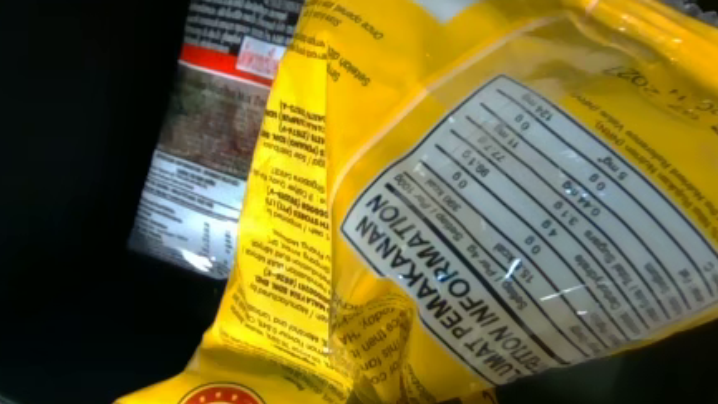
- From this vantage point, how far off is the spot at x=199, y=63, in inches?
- 8 in or so.
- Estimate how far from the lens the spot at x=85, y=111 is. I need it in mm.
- About 177 mm from the camera.
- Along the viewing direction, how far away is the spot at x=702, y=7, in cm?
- It's 16 cm away.
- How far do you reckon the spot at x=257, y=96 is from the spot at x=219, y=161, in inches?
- Straight line: 1 in.
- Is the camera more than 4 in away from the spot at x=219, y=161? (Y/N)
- Y
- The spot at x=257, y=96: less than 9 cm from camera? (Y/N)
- N
